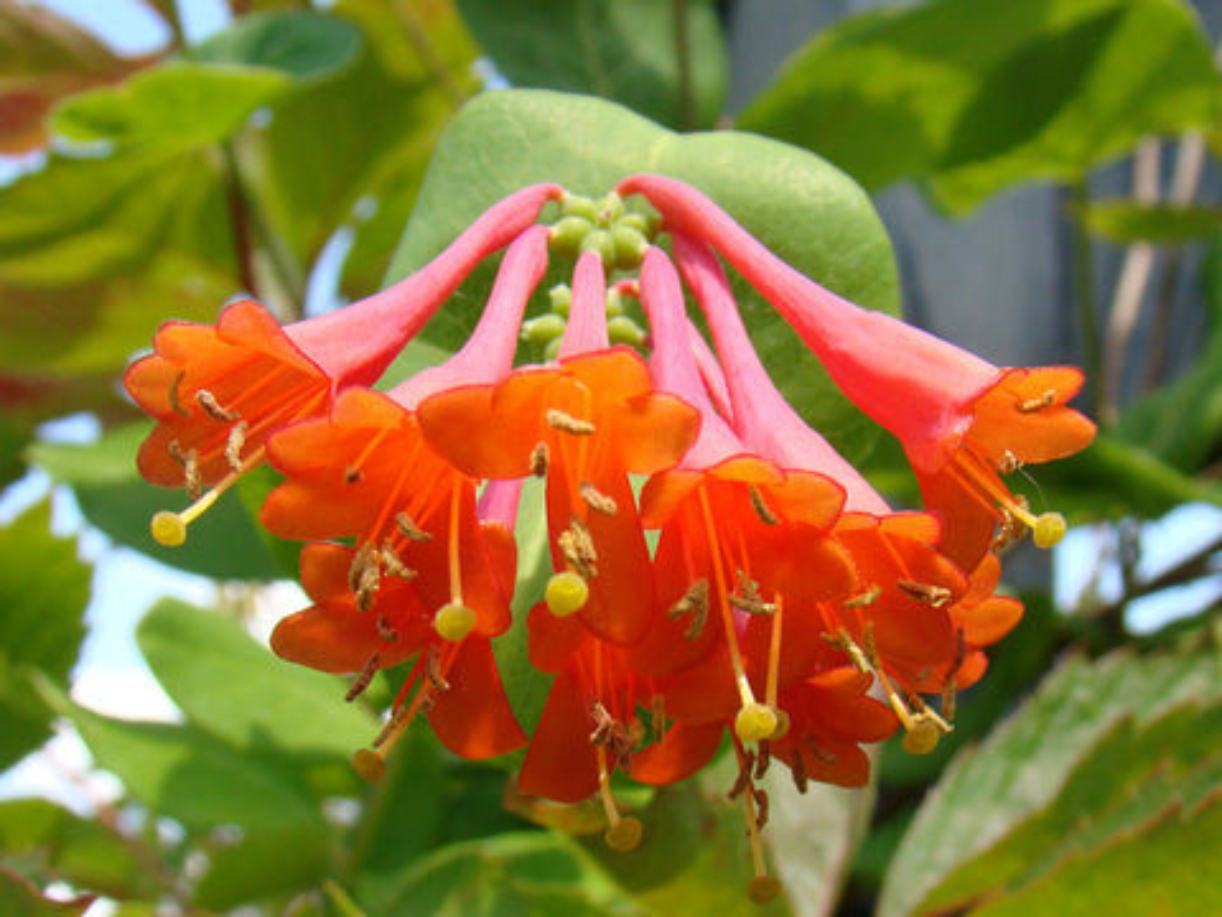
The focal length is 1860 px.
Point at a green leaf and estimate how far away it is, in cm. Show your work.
Pixel: (703, 161)
Edge pixels: (439, 146), (892, 289)
Apparent span = sqrt((892 - 439)**2 + (289 - 146)**2) = 475 px
Actual span ~ 4.6 cm
Depth = focal length * actual span / apparent span = 1860 * 4.6 / 475 = 18.0 cm
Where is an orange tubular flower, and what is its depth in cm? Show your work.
Pixel: (871, 531)
Edge pixels: (673, 240), (943, 724)
Apparent span = sqrt((943 - 673)**2 + (724 - 240)**2) = 554 px
Actual span ~ 4.3 cm
Depth = focal length * actual span / apparent span = 1860 * 4.3 / 554 = 14.4 cm
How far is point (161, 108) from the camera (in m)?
0.220
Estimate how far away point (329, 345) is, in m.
0.149
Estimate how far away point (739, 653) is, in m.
0.142
